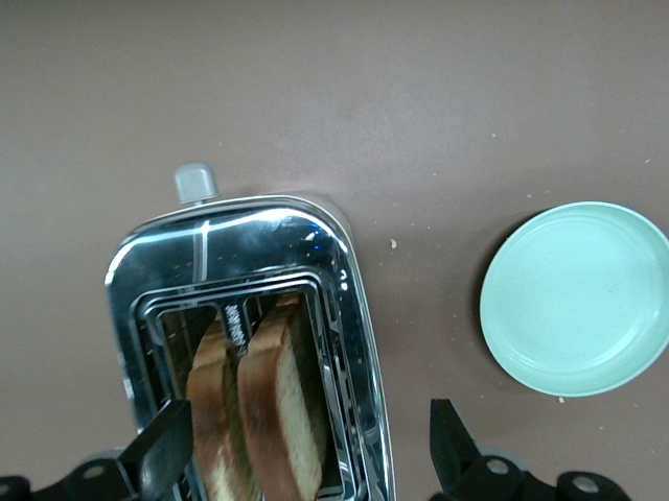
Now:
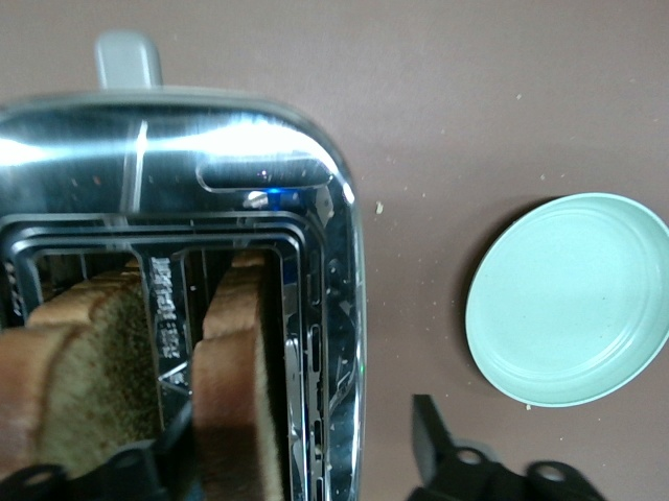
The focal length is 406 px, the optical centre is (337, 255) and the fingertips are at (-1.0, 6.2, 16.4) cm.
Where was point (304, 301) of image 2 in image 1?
[326, 323]
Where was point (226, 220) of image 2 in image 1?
[267, 276]
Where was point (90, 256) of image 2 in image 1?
[188, 310]
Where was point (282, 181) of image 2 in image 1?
[299, 246]
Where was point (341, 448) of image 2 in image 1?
[369, 425]
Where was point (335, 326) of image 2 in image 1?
[348, 336]
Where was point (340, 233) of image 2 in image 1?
[341, 274]
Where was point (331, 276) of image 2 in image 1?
[340, 303]
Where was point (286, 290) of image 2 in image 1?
[313, 318]
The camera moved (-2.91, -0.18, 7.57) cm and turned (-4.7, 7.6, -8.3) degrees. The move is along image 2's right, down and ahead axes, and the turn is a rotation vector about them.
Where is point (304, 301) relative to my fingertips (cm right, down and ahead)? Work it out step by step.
Match in image 1: (326, 323)
Lens distortion: small
Corrected for the turn = (326, 323) rotated by (4.7, -7.6, 8.3) degrees = (265, 284)
Parallax in x = 265 - 304 = -39 px
Pixels from centre = 265 - 337 = -72 px
Depth = (focal length * move right - pixels from centre * move ahead) / parallax = (406 * (-2.91) - (-72) * 7.57) / (-39) = (-1181.46 - (-545.04)) / (-39) = -636.42 / (-39) = 16.3 cm
Right of the camera = (x - centre x) * depth / focal length = (304 - 337) * 16.3 / 406 = -1.3 cm
Down from the camera = (y - centre y) * depth / focal length = (301 - 255) * 16.3 / 406 = 1.8 cm
From the fingertips = (right, down, depth) - fingertips = (-1.3, 1.8, 16.3) - (-1.0, 6.2, 16.4) = (-0.3, -4.4, -0.1) cm
If I closed now, would that point be between the fingertips? no
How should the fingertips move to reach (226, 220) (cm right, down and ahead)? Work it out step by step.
Match in image 1: (267, 276)
Lens distortion: small
Corrected for the turn = (267, 276) rotated by (4.7, -7.6, 8.3) degrees = (210, 228)
Parallax in x = 210 - 226 = -16 px
Pixels from centre = 210 - 337 = -127 px
Depth = (focal length * move right - pixels from centre * move ahead) / parallax = (406 * (-2.91) - (-127) * 7.57) / (-16) = (-1181.46 - (-961.39)) / (-16) = -220.07 / (-16) = 13.8 cm
Right of the camera = (x - centre x) * depth / focal length = (226 - 337) * 13.8 / 406 = -3.8 cm
Down from the camera = (y - centre y) * depth / focal length = (220 - 255) * 13.8 / 406 = -1.2 cm
From the fingertips = (right, down, depth) - fingertips = (-3.8, -1.2, 13.8) - (-1.0, 6.2, 16.4) = (-2.8, -7.4, -2.6) cm
If I closed now, would that point be between the fingertips? no
